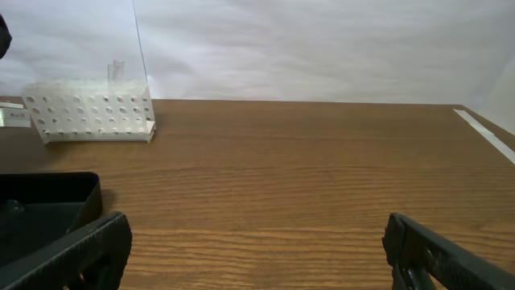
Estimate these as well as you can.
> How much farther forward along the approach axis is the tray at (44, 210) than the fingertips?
Approximately 6.6 in.
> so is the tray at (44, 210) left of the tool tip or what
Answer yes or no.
Yes.
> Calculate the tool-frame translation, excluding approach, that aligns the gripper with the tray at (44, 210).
Left by 10.3 in and down by 5.7 in.
